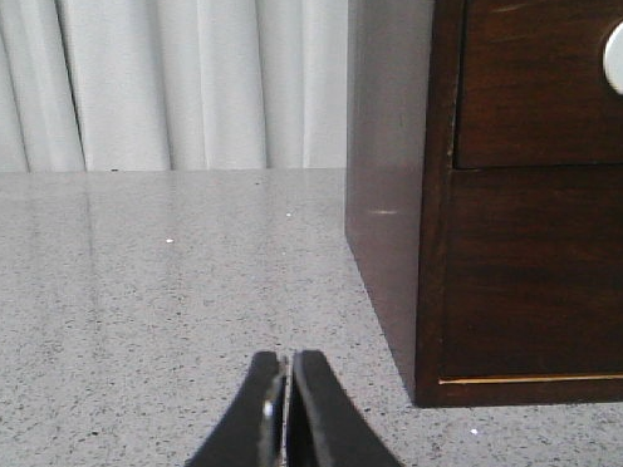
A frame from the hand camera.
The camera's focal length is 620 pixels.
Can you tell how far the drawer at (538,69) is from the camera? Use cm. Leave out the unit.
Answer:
25.3
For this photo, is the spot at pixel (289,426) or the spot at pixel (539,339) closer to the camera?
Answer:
spot at pixel (289,426)
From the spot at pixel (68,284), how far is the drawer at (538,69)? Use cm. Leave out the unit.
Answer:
33.9
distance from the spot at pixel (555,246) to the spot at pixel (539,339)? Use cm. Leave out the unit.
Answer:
4.6
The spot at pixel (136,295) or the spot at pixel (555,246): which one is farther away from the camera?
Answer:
spot at pixel (136,295)
